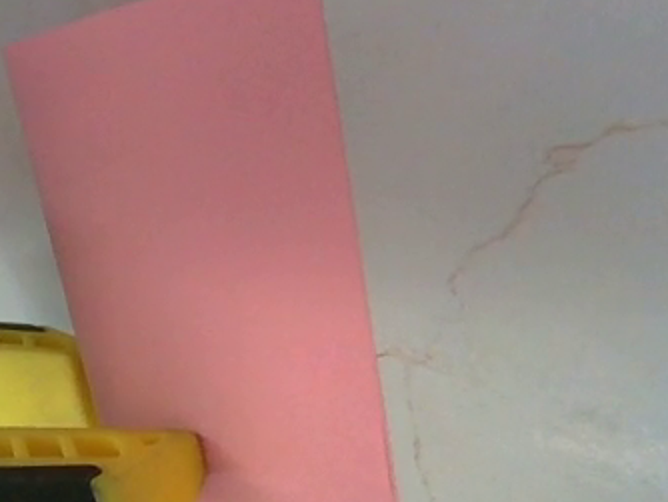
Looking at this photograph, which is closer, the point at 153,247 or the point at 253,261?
the point at 253,261

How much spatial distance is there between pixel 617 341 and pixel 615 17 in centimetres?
4.4

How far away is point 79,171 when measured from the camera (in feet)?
0.738

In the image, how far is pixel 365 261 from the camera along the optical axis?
0.151m

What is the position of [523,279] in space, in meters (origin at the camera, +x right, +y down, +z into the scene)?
(0.029, 0.005, 0.128)

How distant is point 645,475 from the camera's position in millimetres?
121

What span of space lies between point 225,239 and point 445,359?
0.063 m

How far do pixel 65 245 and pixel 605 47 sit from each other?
0.181 m

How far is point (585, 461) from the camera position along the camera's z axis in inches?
5.01

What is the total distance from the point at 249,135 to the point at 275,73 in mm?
16

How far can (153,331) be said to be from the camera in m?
0.215

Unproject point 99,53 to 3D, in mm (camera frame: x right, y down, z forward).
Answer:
(-61, -51, 202)

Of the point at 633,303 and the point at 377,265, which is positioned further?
the point at 377,265

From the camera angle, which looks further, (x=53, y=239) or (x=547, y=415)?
(x=53, y=239)

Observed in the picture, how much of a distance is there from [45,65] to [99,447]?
0.382ft

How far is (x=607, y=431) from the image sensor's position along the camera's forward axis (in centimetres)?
12.4

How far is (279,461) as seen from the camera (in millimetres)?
187

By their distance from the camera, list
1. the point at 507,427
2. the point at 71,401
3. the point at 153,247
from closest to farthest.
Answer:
the point at 507,427, the point at 153,247, the point at 71,401

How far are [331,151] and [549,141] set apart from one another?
4.4 cm

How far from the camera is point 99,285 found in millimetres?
233

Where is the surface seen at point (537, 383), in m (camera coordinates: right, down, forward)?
(0.032, 0.021, 0.130)

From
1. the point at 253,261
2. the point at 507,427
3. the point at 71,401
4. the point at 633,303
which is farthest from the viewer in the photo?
the point at 71,401

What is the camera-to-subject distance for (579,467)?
12.8cm
